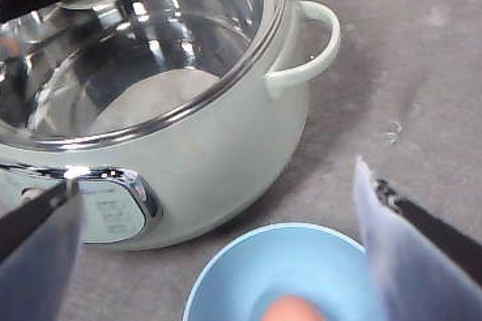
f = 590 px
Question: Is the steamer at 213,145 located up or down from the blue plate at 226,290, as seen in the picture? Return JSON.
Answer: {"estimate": "up"}

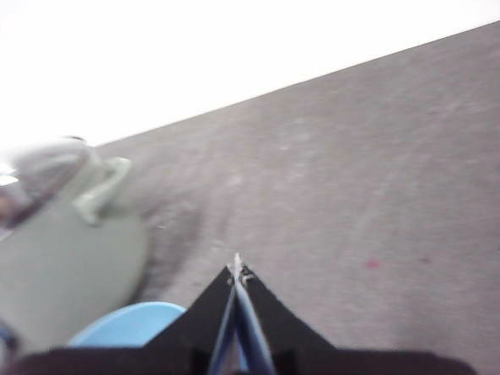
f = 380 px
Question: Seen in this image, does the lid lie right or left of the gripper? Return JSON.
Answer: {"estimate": "left"}

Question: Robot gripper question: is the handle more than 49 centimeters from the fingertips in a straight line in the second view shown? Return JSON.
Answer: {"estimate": false}

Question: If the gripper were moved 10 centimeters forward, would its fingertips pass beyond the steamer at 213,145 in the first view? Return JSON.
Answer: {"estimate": false}

